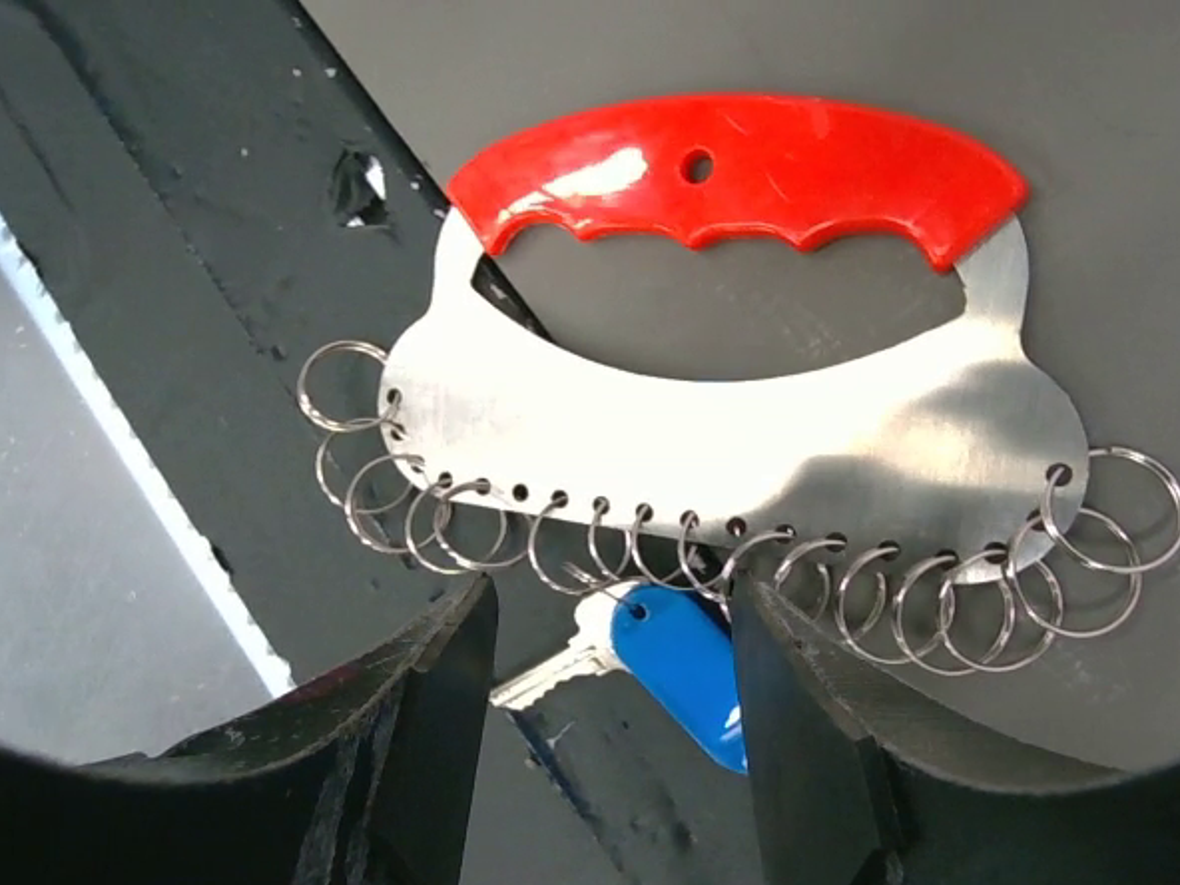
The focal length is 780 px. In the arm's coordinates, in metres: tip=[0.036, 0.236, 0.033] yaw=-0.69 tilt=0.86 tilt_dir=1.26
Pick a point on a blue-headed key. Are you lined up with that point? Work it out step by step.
Blue-headed key: pixel (640, 628)
Going straight down, the gripper lands at: (649, 572)
Offset right in the picture ≈ 0.000 m
Offset up in the picture ≈ -0.011 m
Picture right, in the arm's axes = (cos(yaw), sin(yaw)) = (cos(-0.69), sin(-0.69)) = (0.771, -0.637)
Picture up, in the arm's axes = (-sin(yaw), cos(yaw)) = (0.637, 0.771)
Move = offset right × picture right + offset up × picture up = 0.000 × (0.771, -0.637) + (-0.011) × (0.637, 0.771) = (-0.007, -0.008) m
Goal = tip + move = (0.036, 0.236) + (-0.007, -0.008) = (0.029, 0.228) m
Distance to move = √((-0.007)² + (-0.008)²) = 0.011 m
Lined up (within 0.02 m)? 0.011 < 0.02, so yes
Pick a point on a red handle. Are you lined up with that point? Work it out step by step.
Red handle: pixel (702, 168)
Going straight down, the gripper lands at: (649, 572)
Offset right in the picture ≈ 0.010 m
Offset up in the picture ≈ 0.082 m
Picture right, in the arm's axes = (cos(yaw), sin(yaw)) = (cos(-0.69), sin(-0.69)) = (0.771, -0.637)
Picture up, in the arm's axes = (-sin(yaw), cos(yaw)) = (0.637, 0.771)
Move = offset right × picture right + offset up × picture up = 0.010 × (0.771, -0.637) + 0.082 × (0.637, 0.771) = (0.060, 0.057) m
Goal = tip + move = (0.036, 0.236) + (0.060, 0.057) = (0.096, 0.293) m
Distance to move = √(0.060² + 0.057²) = 0.083 m
Lined up (within 0.02 m)? 0.083 ≥ 0.02, so no
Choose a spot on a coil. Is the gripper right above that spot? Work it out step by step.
Coil: pixel (933, 652)
Going straight down, the gripper lands at: (649, 572)
Offset right in the picture ≈ 0.057 m
Offset up in the picture ≈ -0.011 m
Picture right, in the arm's axes = (cos(yaw), sin(yaw)) = (cos(-0.69), sin(-0.69)) = (0.771, -0.637)
Picture up, in the arm's axes = (-sin(yaw), cos(yaw)) = (0.637, 0.771)
Move = offset right × picture right + offset up × picture up = 0.057 × (0.771, -0.637) + (-0.011) × (0.637, 0.771) = (0.037, -0.045) m
Goal = tip + move = (0.036, 0.236) + (0.037, -0.045) = (0.073, 0.191) m
Distance to move = √(0.037² + (-0.045)²) = 0.058 m
Lined up (within 0.02 m)? 0.058 ≥ 0.02, so no
